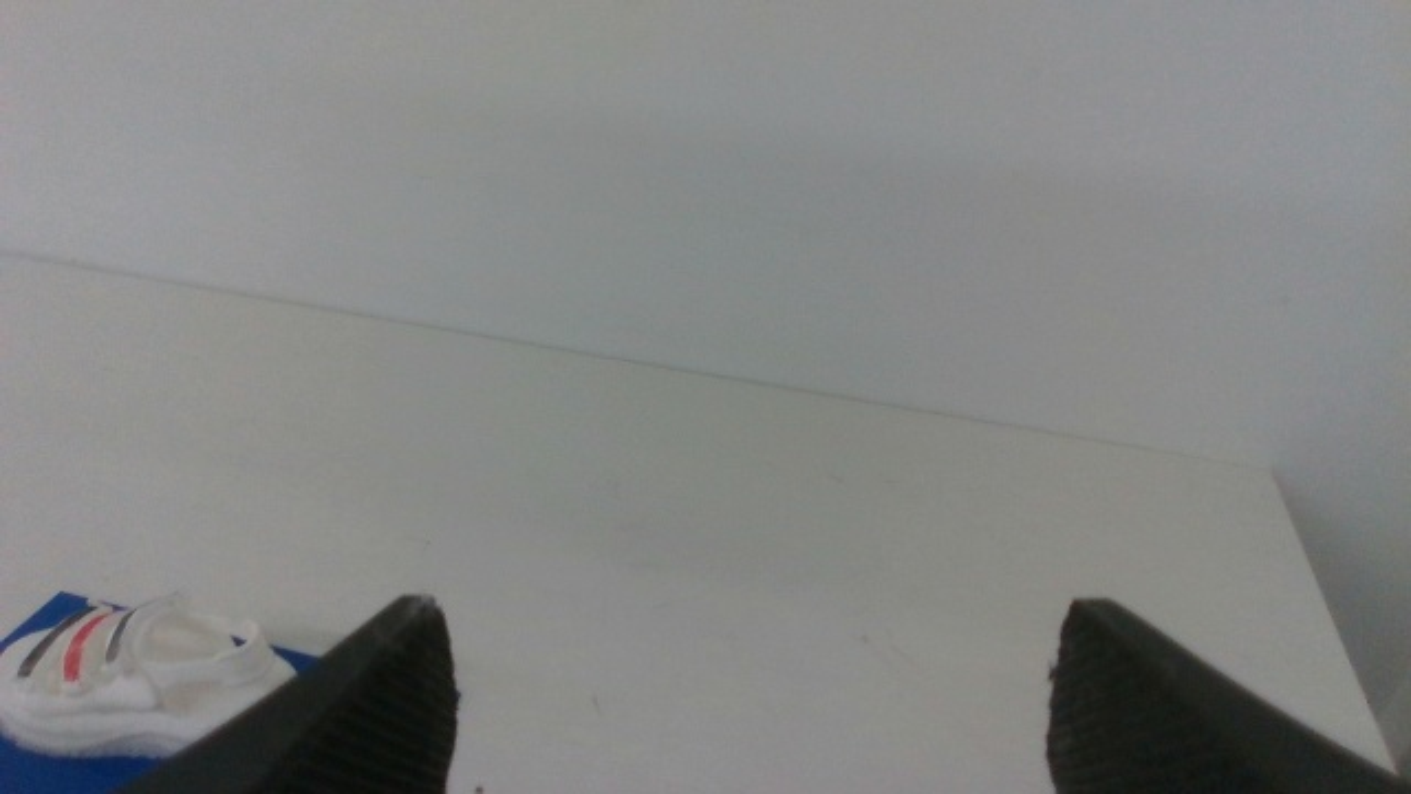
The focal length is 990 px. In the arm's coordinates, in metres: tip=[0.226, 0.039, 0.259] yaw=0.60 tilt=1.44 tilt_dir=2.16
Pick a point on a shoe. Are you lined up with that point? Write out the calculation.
Shoe: pixel (122, 671)
Where the gripper would land if lowered vertically: below the image
Offset right in the image: about -0.212 m
Offset up in the image: about 0.191 m
Image right, in the arm's axes = (cos(yaw), sin(yaw)) = (cos(0.60), sin(0.60)) = (0.825, 0.565)
Image up, in the arm's axes = (-sin(yaw), cos(yaw)) = (-0.565, 0.825)
Move = offset right * image right + offset up * image up = -0.212 * (0.825, 0.565) + 0.191 * (-0.565, 0.825) = (-0.283, 0.038) m
Target = tip + move = (0.226, 0.039) + (-0.283, 0.038) = (-0.057, 0.077) m
Distance to move = sqrt((-0.283)^2 + 0.038^2) = 0.286 m
Lined up (within 0.02 m)? 0.286 >= 0.02, so no
